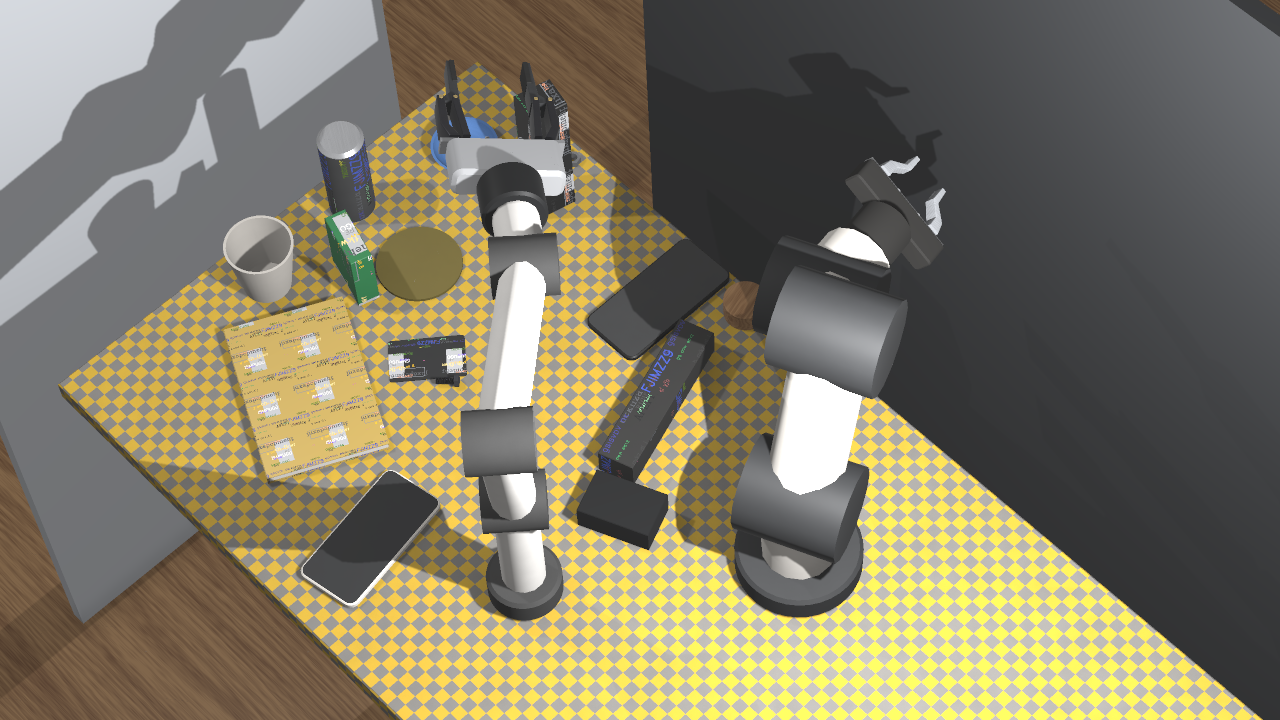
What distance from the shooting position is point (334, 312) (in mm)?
3448

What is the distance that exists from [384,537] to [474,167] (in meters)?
0.453

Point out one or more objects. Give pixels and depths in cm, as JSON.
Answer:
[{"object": "cylinder", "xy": [740, 304], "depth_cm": 342.0}, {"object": "box", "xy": [622, 509], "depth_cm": 328.0}]

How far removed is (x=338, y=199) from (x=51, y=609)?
1.026 meters

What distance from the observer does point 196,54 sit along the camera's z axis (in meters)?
3.568

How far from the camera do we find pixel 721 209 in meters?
4.083

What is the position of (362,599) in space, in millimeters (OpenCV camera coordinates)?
(-294, 254, 3268)

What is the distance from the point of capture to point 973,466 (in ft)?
13.106

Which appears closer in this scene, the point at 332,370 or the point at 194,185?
the point at 332,370

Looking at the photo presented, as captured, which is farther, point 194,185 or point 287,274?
point 194,185

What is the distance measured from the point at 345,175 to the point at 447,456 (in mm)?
343

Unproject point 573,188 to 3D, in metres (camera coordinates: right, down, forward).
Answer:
(-0.076, -0.195, 3.507)

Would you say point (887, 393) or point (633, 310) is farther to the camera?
point (887, 393)

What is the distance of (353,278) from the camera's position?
11.206ft

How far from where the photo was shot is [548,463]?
10.993 feet

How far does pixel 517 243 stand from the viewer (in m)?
2.992

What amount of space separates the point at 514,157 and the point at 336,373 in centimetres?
42.8

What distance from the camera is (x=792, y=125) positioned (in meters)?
3.767
